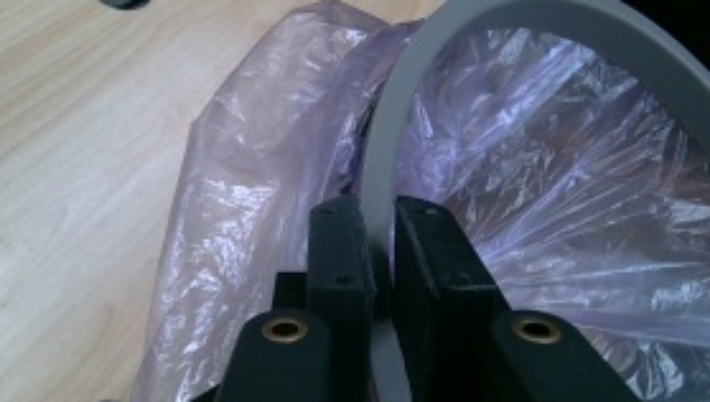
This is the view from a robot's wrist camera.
Which is the far one, point column 113, row 334 or point column 299, row 3?
Answer:
point column 299, row 3
Seen from the camera, which is farther off, point column 357, row 329 or point column 13, row 349?
Answer:
point column 13, row 349
Can you tell how far point column 29, row 258 is from the camera in inches?
Answer:
12.4 inches
Distance of point column 169, row 131 from the lens in inches?
Answer:
14.9 inches
distance camera point column 571, row 354
Answer in inches.
Answer:
2.7 inches
